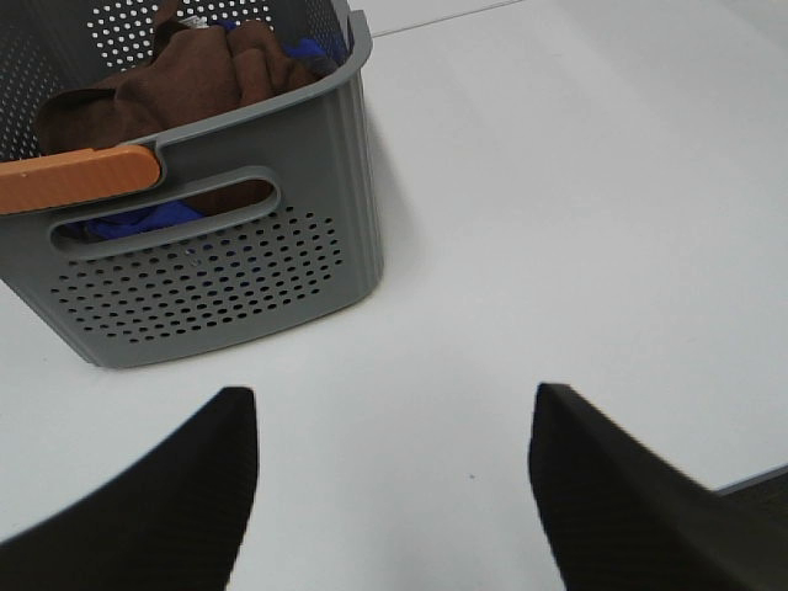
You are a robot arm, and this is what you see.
Input: can u tell if the basket seen at (221, 282) is left or right of gripper
Output: Left
Input: how far till the fingertips are even with the towel seen at (186, 75)
Say it as you would aloud.
Output: Thirty-four centimetres
Input: Based on this wrist cam shot, is the towel seen at (186, 75) left of where the TCP is now?
Output: Yes
Input: Still short of the basket seen at (221, 282) after the jaws advance 19 centimetres straight ahead?
Output: Yes
Input: For pointing straight at the towel seen at (186, 75), is the needed shift up or down in the camera frame?
Output: Up
